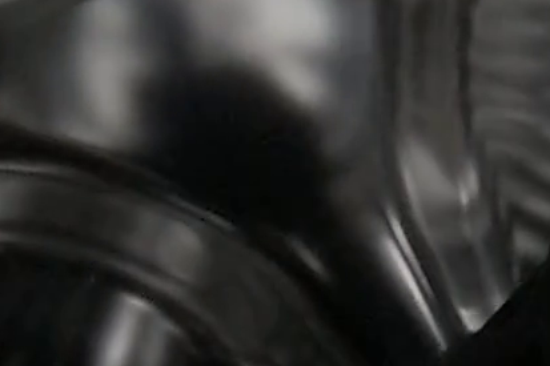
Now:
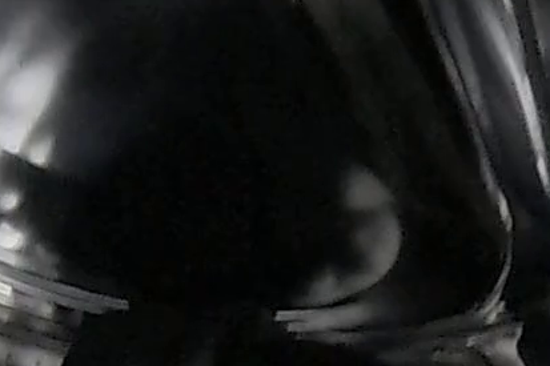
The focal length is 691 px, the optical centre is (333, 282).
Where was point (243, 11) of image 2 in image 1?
[183, 338]
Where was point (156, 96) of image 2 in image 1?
out of view
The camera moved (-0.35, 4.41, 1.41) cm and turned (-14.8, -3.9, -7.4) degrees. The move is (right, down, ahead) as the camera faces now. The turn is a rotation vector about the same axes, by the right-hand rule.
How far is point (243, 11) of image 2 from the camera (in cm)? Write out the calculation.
Match in image 1: (183, 338)
Lens distortion: too large to triangulate
Depth: about 22.5 cm
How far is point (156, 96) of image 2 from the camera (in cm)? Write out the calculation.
Match in image 1: out of view, so can't triangulate
Depth: about 24.1 cm
